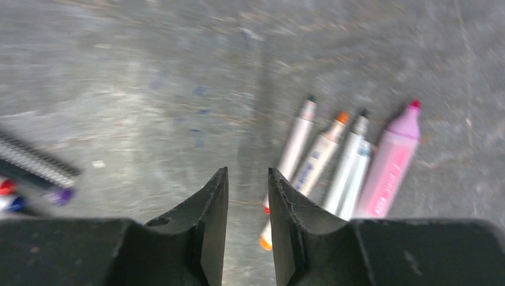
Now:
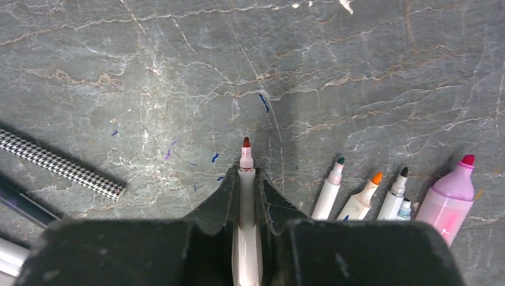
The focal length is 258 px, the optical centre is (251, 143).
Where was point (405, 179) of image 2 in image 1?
[365, 120]
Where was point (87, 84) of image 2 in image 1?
[79, 7]
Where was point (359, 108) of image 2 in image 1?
[329, 52]
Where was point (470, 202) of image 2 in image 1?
[416, 141]
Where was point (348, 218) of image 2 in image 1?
[316, 154]
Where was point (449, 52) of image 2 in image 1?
[401, 10]
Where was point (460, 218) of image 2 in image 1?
[408, 155]
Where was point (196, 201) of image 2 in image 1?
[178, 135]
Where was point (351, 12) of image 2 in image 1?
out of view
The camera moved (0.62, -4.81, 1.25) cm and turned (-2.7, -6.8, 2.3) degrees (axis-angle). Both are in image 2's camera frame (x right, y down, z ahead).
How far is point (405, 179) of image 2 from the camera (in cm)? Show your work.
In image 1: (365, 120)
Lens distortion: small
Without the rotation = (365, 120) rotated by (2.7, 6.8, -2.3) degrees = (403, 100)
Disparity in y = 100 − 179 = -79 px
Pixels from centre = 100 − 143 = -43 px
Depth = (focal length × move down − pixels from centre × move ahead) / disparity = (258 × (-4.81) − (-43) × 1.25) / (-79) = (-1240.98 − (-53.75)) / (-79) = -1187.23 / (-79) = 15.0 cm
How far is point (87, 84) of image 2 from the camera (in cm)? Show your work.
In image 1: (79, 7)
Lens distortion: small
Without the rotation = (79, 7) rotated by (2.7, 6.8, -2.3) degrees = (111, 7)
Disparity in y = 7 − 84 = -77 px
Pixels from centre = 7 − 143 = -136 px
Depth = (focal length × move down − pixels from centre × move ahead) / disparity = (258 × (-4.81) − (-136) × 1.25) / (-77) = (-1240.98 − (-170)) / (-77) = -1070.98 / (-77) = 13.9 cm
